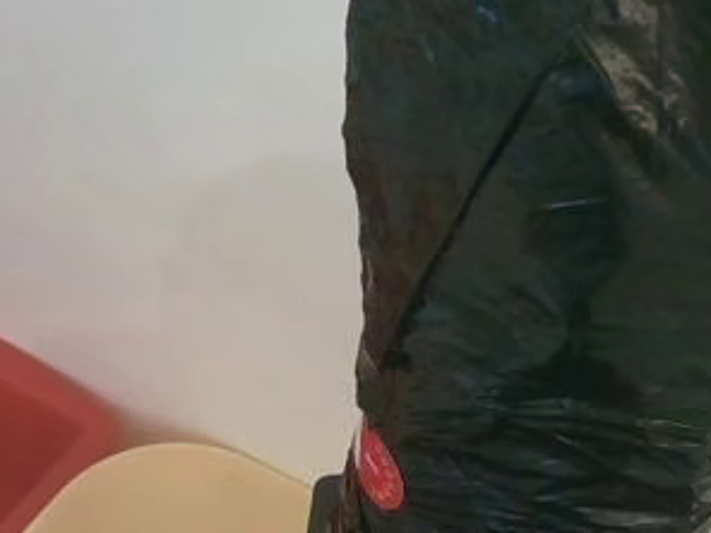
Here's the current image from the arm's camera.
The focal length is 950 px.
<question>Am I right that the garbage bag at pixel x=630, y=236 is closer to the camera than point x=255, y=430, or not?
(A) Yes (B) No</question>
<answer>(A) Yes</answer>
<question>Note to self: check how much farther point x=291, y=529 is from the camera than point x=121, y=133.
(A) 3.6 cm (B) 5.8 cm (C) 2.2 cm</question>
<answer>(B) 5.8 cm</answer>
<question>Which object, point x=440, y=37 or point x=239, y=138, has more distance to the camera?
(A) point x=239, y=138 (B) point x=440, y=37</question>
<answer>(A) point x=239, y=138</answer>
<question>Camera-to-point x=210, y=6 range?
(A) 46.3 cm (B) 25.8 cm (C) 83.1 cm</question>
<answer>(B) 25.8 cm</answer>
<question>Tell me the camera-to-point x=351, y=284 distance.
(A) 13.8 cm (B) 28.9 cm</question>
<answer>(B) 28.9 cm</answer>
